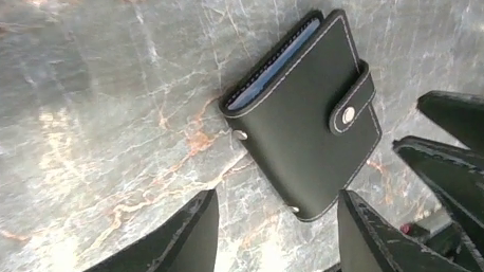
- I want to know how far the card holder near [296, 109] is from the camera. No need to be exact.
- ~23 cm.
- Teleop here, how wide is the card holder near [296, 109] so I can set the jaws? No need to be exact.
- ~8 cm.
